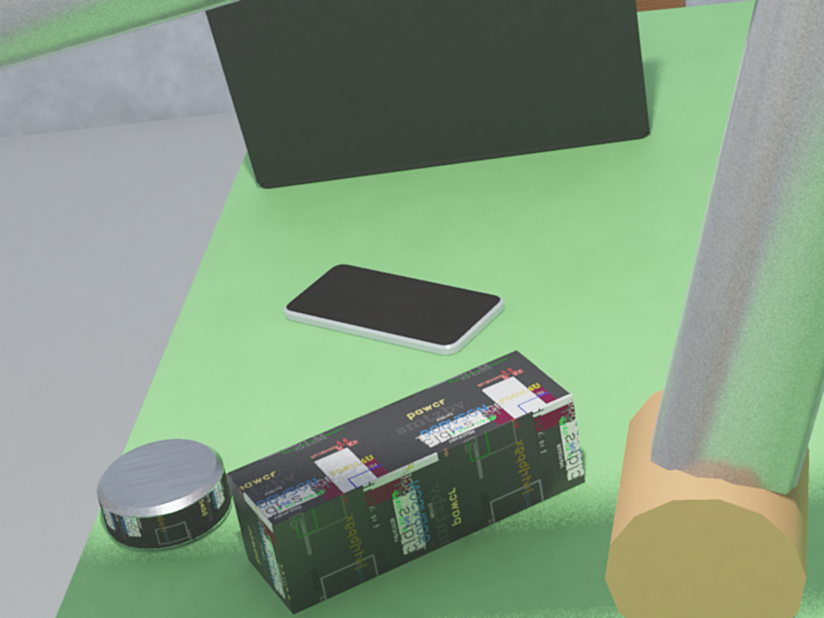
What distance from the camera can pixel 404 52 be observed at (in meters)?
1.664

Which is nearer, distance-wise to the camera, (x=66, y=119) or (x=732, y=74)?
(x=732, y=74)

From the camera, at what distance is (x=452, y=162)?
1.752m

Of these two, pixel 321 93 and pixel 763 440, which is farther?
pixel 321 93

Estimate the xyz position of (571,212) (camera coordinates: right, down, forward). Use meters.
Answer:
(0.127, -0.077, 1.648)

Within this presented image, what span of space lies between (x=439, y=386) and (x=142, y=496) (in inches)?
8.04

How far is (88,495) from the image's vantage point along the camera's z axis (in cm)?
291.3

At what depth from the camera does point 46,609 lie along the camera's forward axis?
8.858 feet

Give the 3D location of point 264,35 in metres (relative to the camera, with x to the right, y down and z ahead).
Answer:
(-0.117, -0.218, 1.648)

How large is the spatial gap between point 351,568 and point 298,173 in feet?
1.848

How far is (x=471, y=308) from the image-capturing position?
1528 mm

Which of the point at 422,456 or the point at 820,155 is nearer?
the point at 820,155

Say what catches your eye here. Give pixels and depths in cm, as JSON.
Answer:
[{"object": "box", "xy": [406, 479], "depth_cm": 126.3}, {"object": "can", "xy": [164, 494], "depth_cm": 133.6}]

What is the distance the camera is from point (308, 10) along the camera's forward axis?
1630 millimetres

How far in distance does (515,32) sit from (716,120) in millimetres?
208

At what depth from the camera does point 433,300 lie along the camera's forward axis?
1547 millimetres

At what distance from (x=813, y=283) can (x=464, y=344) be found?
25.79 inches

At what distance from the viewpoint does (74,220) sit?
12.051 ft
